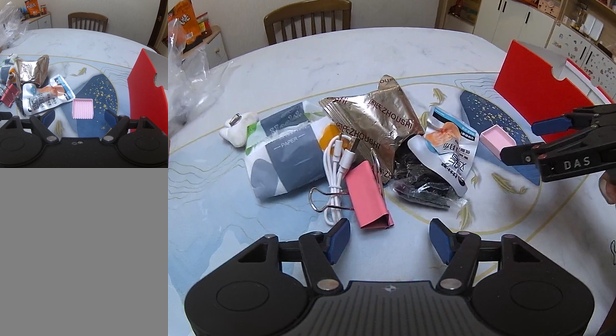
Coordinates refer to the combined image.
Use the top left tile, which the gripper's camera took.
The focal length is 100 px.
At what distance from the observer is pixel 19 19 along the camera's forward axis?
0.44m

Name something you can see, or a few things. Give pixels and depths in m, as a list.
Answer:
- wooden chair (88,20): 0.958 m
- red box (147,90): 0.146 m

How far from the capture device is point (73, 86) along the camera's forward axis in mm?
236

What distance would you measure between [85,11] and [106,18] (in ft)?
0.83

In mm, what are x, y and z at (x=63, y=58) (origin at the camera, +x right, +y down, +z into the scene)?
(-69, -85, 307)

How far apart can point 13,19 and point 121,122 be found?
0.74 meters

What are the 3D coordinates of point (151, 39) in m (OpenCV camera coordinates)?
(2.036, -1.367, 2.150)

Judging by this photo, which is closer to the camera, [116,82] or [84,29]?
[116,82]

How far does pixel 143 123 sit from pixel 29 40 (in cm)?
55.4

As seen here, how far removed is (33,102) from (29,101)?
1.0cm

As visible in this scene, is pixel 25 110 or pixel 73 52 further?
pixel 73 52

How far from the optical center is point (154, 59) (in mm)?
192

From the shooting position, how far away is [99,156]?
3.9 centimetres

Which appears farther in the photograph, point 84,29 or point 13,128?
point 84,29

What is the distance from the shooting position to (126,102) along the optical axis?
0.704 feet

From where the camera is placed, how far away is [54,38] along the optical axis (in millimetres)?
409

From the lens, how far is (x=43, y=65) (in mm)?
215

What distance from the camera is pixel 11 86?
18.3cm
